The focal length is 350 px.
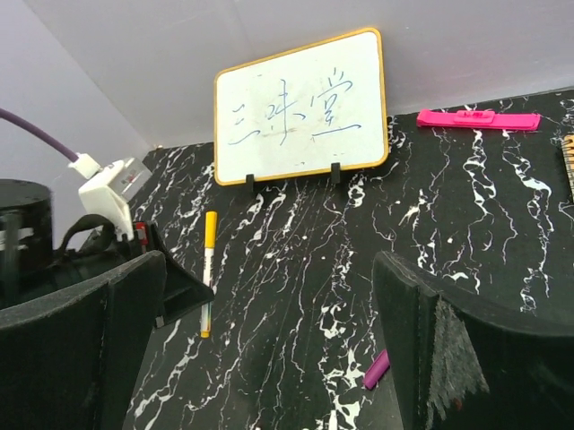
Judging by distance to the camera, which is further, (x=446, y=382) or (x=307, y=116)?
(x=307, y=116)

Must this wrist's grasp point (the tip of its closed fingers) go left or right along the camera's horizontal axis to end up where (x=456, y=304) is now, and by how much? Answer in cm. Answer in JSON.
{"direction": "right", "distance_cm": 5.0}

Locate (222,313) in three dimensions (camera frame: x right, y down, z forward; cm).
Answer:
(-8.6, 12.8, 47.1)

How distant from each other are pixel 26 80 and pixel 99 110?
146 mm

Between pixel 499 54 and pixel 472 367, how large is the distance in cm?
55.8

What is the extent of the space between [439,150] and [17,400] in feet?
1.738

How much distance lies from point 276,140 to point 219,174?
0.119m

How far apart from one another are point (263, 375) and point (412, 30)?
50.6 cm

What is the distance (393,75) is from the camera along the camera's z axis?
22.11 inches

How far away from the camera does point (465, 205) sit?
430 mm

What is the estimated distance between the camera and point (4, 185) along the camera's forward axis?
0.228 metres

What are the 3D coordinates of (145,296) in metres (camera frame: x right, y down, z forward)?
(-0.050, 0.028, 0.125)

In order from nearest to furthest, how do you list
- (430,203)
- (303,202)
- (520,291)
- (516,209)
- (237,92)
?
(520,291), (516,209), (430,203), (303,202), (237,92)

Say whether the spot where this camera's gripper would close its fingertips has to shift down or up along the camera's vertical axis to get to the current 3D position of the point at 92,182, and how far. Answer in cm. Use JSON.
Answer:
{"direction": "up", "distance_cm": 4.8}

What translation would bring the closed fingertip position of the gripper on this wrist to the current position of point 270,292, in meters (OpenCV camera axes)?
(-0.014, 0.080, 0.313)

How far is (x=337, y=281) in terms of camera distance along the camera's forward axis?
0.433 m

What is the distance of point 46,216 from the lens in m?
0.233

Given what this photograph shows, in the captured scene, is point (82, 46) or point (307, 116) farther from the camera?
point (82, 46)

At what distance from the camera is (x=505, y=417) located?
0.068 meters

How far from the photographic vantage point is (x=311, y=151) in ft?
1.779

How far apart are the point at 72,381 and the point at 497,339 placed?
3.60 inches

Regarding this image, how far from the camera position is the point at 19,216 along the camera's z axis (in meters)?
0.218

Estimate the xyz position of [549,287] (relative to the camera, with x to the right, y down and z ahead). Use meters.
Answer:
(0.253, 0.066, 0.337)

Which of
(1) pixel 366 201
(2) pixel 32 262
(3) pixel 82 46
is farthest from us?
(3) pixel 82 46

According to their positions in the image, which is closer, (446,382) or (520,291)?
(446,382)

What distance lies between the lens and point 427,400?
0.096 meters

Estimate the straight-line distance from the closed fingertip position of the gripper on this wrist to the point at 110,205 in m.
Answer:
0.202
